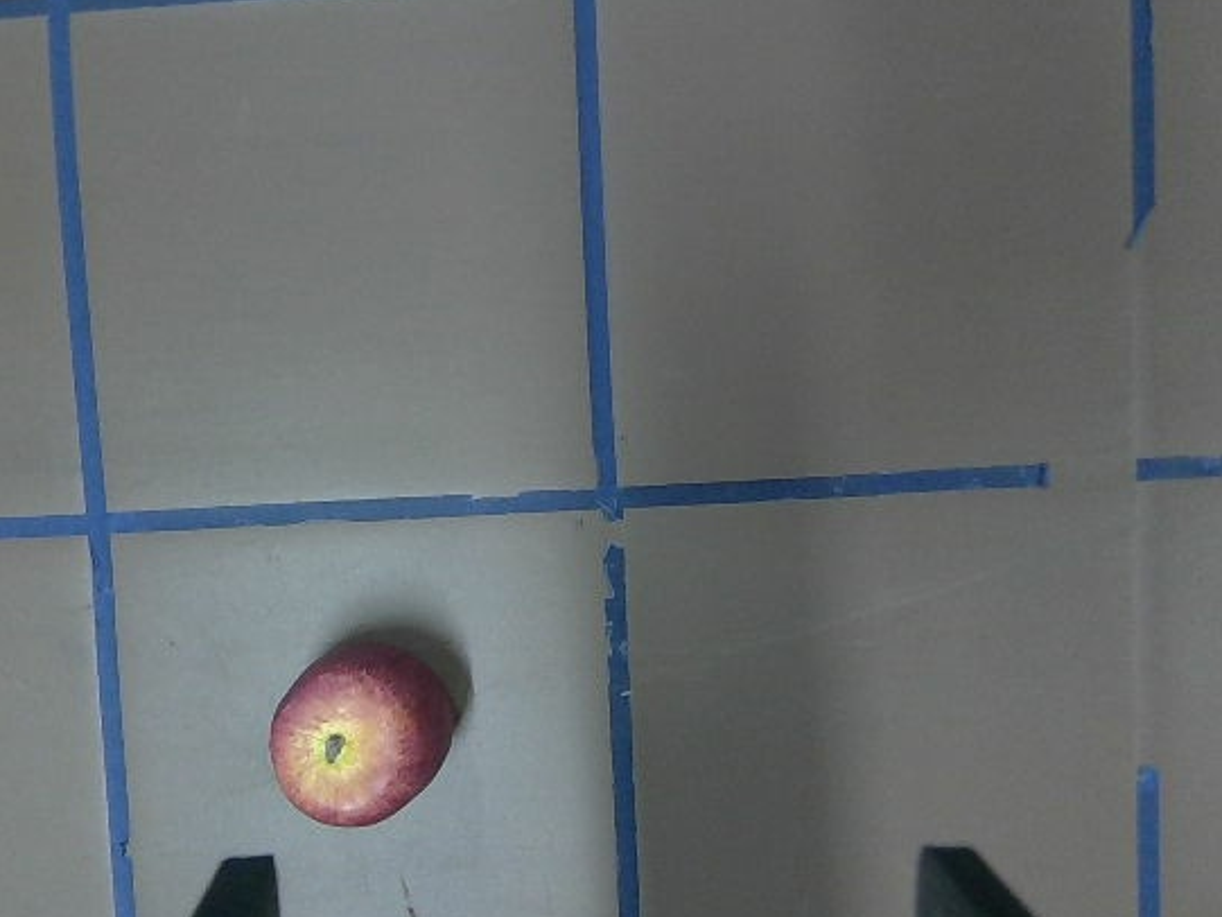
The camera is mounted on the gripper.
Q: For my lab report, what is the width of the apple @ (360, 732), in meters? Leave out the unit.
A: 0.070
Q: Please tell me the depth of the apple @ (360, 732) as seen from the camera. Use meters. Leave out the unit.
A: 0.435
